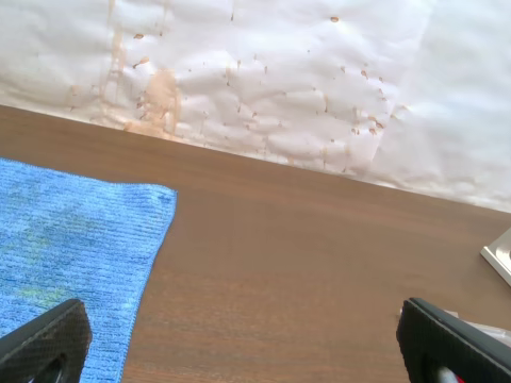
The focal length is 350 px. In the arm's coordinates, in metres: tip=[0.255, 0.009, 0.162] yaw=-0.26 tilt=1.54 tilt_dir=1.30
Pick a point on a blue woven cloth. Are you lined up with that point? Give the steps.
Blue woven cloth: pixel (28, 235)
Going straight down, the gripper lands: below the picture
Offset right in the picture: about -0.181 m
Offset up in the picture: about 0.194 m
Picture right, in the arm's axes = (cos(yaw), sin(yaw)) = (cos(-0.26), sin(-0.26)) = (0.966, -0.257)
Picture up, in the arm's axes = (-sin(yaw), cos(yaw)) = (0.257, 0.966)
Move = offset right * picture right + offset up * picture up = -0.181 * (0.966, -0.257) + 0.194 * (0.257, 0.966) = (-0.125, 0.234) m
Goal = tip + move = (0.255, 0.009) + (-0.125, 0.234) = (0.130, 0.243) m
Distance to move = sqrt((-0.125)^2 + 0.234^2) = 0.265 m
Lined up (within 0.02 m)? 0.265 >= 0.02, so no
